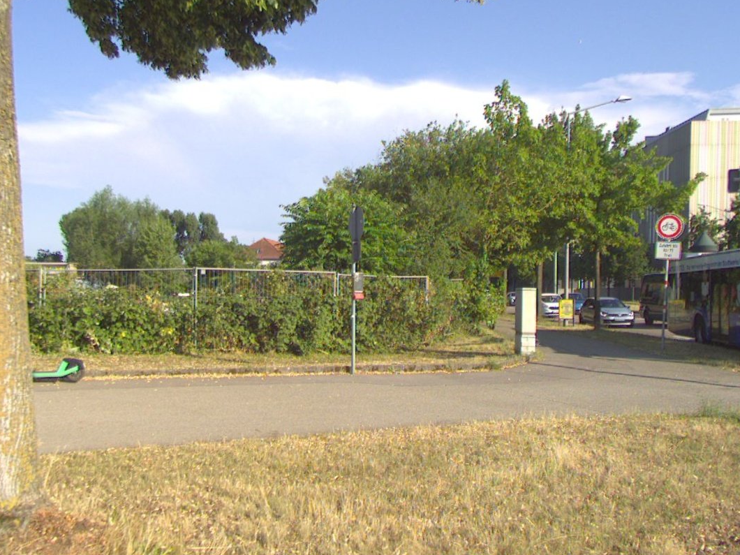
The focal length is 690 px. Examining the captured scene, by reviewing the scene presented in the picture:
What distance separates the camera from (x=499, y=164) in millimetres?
24678

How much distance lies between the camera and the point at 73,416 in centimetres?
706

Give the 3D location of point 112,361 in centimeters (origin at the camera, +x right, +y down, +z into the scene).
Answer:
(-472, 146, 1225)

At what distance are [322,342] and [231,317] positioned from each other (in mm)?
2215

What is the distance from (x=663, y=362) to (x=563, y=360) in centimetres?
216

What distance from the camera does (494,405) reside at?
885 cm

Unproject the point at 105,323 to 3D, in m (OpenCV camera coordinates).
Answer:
(-6.08, 1.01, 15.39)

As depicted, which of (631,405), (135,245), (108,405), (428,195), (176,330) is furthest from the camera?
(135,245)

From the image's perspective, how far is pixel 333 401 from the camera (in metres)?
8.64

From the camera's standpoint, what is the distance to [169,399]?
825cm

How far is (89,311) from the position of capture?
14.6m

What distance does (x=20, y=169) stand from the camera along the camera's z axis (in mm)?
3588

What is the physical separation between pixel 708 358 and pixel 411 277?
26.1 ft

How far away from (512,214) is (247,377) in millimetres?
15598

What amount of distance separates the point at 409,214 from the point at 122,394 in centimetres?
1263

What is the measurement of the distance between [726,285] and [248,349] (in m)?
14.1

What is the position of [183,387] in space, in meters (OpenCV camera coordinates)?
(-2.57, 1.44, 9.28)

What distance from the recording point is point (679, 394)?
35.2ft

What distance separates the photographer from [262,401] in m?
8.38

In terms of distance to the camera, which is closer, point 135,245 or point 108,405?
point 108,405

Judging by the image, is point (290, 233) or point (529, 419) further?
point (290, 233)

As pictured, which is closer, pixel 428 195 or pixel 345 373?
pixel 345 373

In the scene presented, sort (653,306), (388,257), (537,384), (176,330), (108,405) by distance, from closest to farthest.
(108,405), (537,384), (176,330), (388,257), (653,306)
